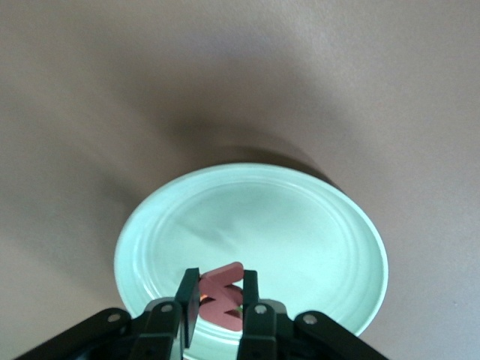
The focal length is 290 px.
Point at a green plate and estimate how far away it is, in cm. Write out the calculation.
Position in the image: (274, 219)
Opposite edges: (121, 234), (385, 255)
Span in pixels = √((385 - 121)² + (255 - 234)²) = 265 px
True span ≈ 18.0 cm
Distance from the camera = focal length × true span / span in pixels = 290 × 18.0 / 265 = 19.7 cm
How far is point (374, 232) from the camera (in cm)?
18.7
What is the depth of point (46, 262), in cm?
24.7
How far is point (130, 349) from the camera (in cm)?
10.4
